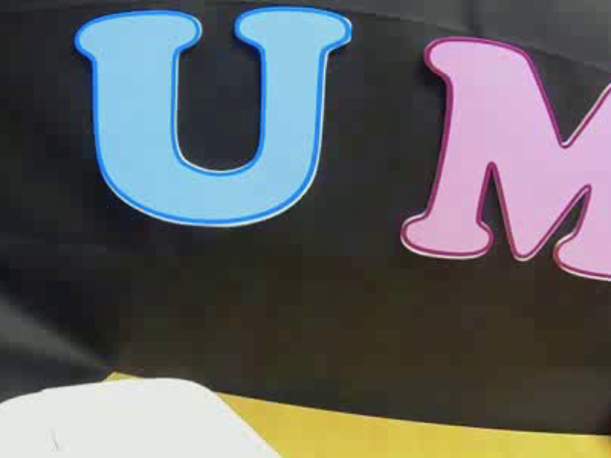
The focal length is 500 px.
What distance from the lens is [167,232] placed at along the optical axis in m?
0.633

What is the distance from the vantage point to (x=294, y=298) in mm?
656

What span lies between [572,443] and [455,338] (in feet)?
1.116

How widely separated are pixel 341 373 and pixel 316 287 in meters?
0.169

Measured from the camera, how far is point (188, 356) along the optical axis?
2.346ft

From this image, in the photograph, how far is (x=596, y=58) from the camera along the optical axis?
503mm

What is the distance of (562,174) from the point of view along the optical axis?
556mm

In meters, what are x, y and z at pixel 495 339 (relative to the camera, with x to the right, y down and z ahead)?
(0.277, 0.168, 0.651)

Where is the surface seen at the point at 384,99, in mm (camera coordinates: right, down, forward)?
(94, -173, 554)

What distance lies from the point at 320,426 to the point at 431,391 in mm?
185

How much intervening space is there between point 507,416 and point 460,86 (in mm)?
568

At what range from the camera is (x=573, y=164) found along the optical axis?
0.549m

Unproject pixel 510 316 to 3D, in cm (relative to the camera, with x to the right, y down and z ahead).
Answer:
(29.0, 12.7, 63.4)

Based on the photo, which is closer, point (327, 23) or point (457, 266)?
point (327, 23)

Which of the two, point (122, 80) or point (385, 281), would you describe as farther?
point (385, 281)

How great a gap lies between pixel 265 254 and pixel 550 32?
1.613 ft

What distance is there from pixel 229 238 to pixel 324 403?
1.112 feet

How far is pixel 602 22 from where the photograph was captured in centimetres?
48.5

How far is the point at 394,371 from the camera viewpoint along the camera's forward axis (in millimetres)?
690

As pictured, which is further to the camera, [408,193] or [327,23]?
[408,193]

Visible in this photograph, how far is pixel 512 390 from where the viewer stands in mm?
680
